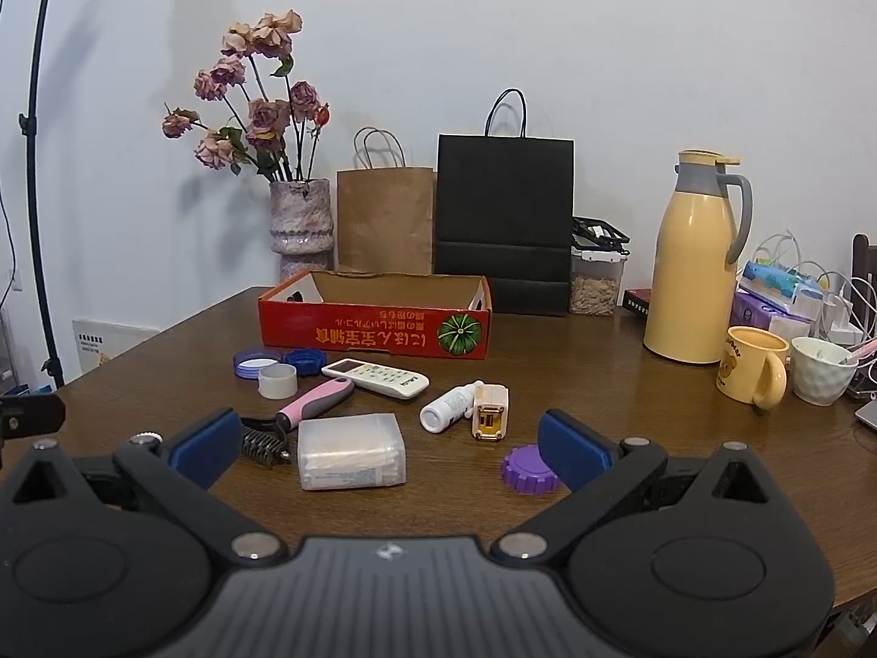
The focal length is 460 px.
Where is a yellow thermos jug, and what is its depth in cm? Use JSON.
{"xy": [701, 242], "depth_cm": 52.2}
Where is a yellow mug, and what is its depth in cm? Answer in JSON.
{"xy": [751, 375], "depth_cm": 42.1}
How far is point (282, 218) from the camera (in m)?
0.859
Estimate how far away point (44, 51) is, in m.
1.008
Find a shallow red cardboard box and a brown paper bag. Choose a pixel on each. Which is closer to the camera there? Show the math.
Shallow red cardboard box: pixel (398, 314), depth ≈ 59.9 cm
Brown paper bag: pixel (384, 206), depth ≈ 87.6 cm
Depths: 59.9 < 87.6
Closer: shallow red cardboard box
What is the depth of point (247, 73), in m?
0.915
